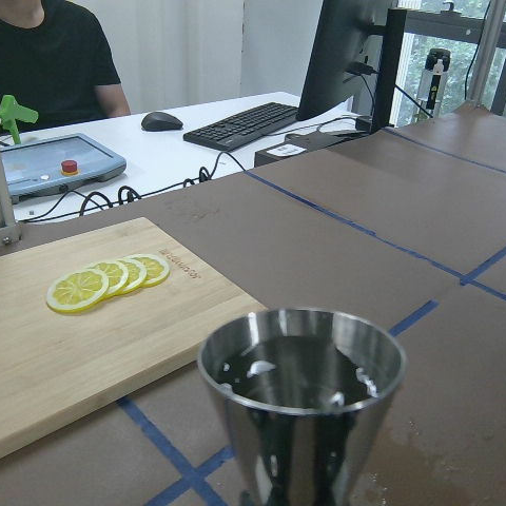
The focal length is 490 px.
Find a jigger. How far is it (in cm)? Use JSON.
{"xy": [302, 382], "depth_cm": 14.7}
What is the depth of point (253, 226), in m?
0.65
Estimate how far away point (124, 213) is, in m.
0.66
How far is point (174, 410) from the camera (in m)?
0.38
